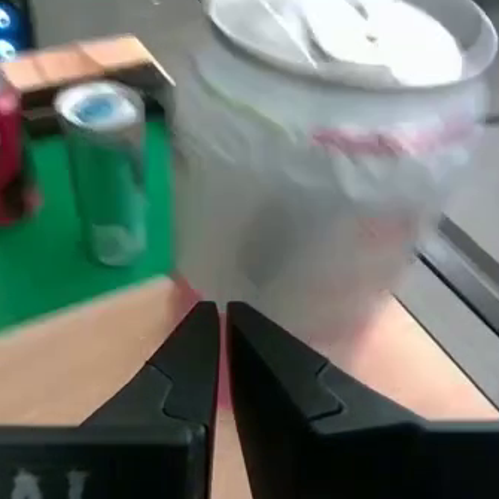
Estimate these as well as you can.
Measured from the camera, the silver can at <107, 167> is 314 millimeters away.
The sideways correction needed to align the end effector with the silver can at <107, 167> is 57 millimeters left.
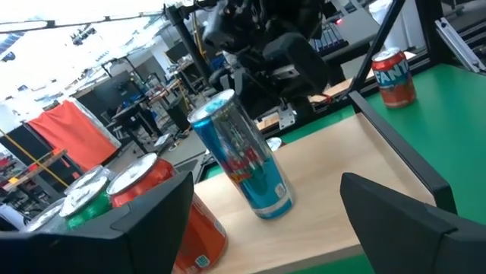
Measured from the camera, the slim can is 229 millimeters away.
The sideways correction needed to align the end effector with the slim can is 12 millimeters left.
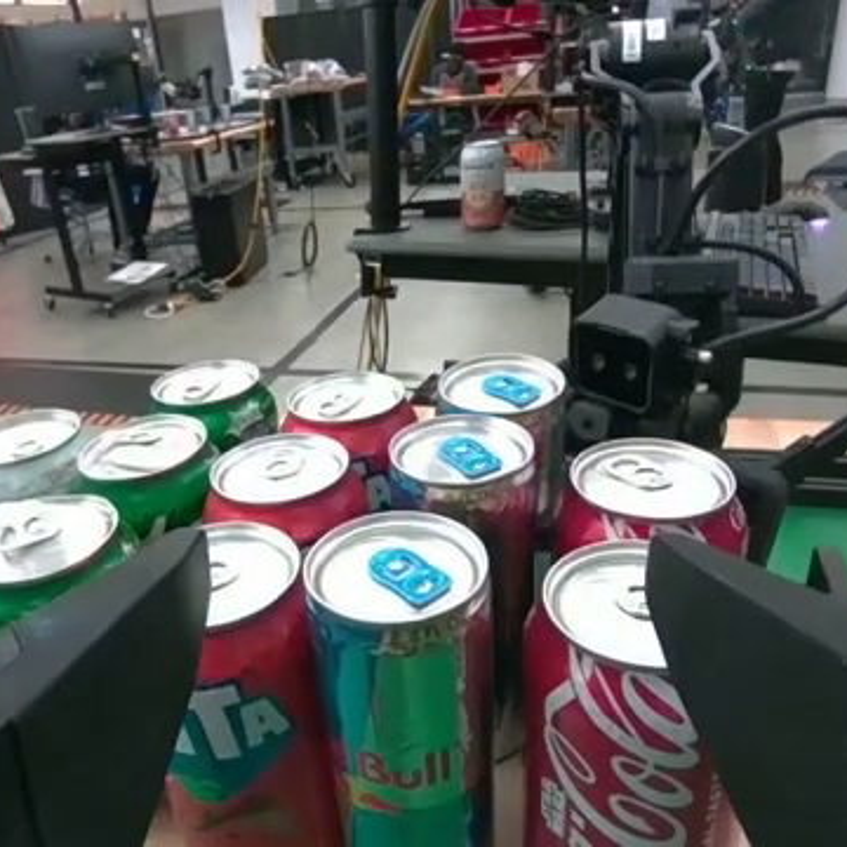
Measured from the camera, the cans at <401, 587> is 204 millimeters away.
